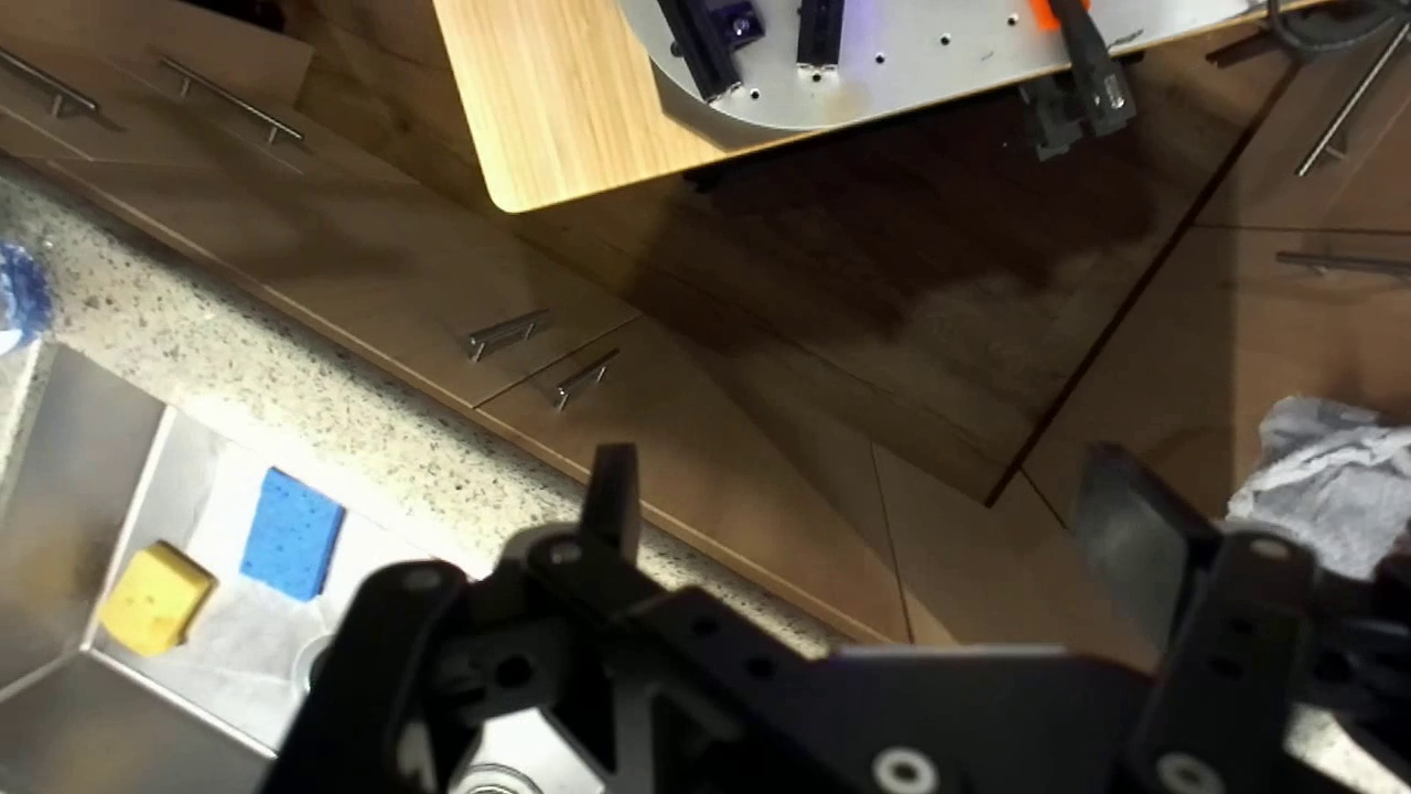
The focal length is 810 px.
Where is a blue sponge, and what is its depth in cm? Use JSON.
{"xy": [291, 534], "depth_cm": 73.8}
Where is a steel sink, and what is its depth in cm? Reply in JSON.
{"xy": [77, 486], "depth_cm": 67.7}
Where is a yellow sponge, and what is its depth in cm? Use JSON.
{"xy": [155, 597], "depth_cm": 77.1}
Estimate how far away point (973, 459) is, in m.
1.307
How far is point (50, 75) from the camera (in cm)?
74.9
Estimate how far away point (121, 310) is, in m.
0.549
